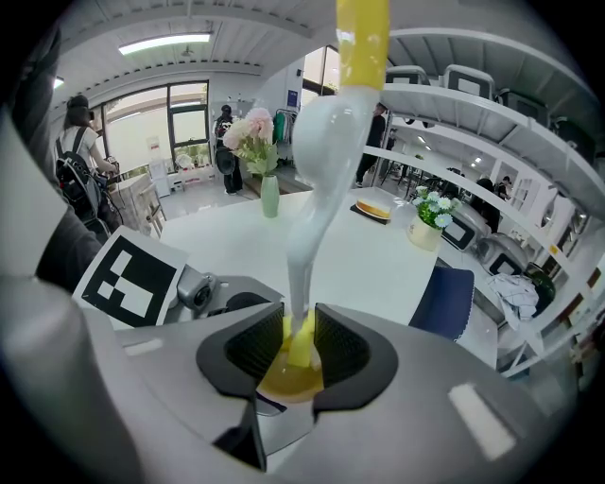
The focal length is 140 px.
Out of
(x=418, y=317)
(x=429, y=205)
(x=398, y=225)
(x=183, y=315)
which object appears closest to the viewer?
(x=183, y=315)

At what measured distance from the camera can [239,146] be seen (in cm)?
27.3

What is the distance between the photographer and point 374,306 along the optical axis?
0.228 metres

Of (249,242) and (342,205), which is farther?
(342,205)

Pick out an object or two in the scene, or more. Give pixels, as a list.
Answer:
- white handle (317, 162)

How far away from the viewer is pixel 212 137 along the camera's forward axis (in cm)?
245.5

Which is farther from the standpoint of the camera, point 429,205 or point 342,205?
point 342,205

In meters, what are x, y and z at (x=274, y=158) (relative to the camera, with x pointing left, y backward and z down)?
(0.075, -0.345, -0.212)

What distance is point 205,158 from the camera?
2725mm

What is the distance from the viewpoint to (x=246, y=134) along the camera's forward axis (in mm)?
260

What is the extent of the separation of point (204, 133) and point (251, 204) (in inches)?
142.10

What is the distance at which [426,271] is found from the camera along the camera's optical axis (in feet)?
0.997

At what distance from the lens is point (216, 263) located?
10.82 inches

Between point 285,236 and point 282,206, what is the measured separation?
0.187 m

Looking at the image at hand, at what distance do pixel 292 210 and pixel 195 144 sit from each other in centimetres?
372.1

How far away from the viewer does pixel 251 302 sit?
15.8 cm

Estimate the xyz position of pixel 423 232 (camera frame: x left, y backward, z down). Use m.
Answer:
(-0.379, -0.368, -0.018)

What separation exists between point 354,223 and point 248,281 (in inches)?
15.79
